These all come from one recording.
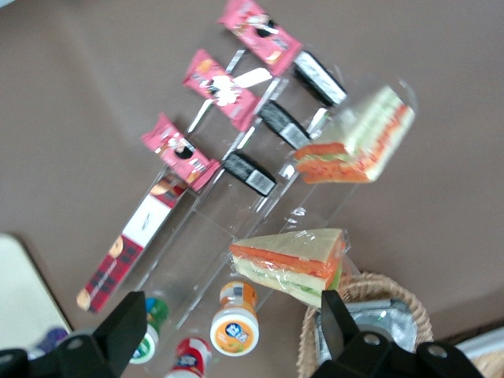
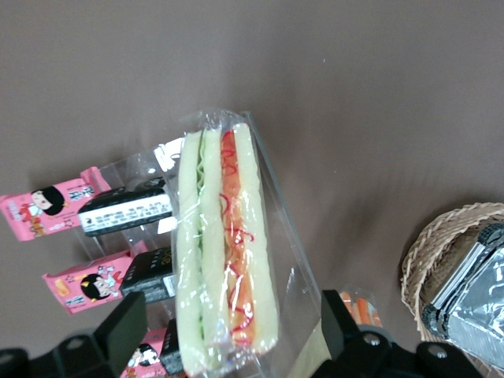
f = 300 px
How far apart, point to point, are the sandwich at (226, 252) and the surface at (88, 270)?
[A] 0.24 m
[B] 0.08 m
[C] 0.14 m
A
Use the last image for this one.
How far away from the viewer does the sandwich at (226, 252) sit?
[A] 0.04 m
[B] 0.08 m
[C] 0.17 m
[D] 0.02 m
C
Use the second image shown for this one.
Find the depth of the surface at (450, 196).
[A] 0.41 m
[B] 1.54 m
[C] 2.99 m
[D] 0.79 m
A
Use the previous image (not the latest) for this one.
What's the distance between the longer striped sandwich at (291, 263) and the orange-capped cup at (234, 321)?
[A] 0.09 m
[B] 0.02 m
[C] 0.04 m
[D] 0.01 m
A
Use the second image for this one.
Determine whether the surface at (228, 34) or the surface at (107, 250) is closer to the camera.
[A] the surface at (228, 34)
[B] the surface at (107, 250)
A
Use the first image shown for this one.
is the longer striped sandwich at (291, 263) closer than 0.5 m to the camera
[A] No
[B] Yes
B
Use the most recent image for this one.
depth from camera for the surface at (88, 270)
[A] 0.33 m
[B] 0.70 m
A
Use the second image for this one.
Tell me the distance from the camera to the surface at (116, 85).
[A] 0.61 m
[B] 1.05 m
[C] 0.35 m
C
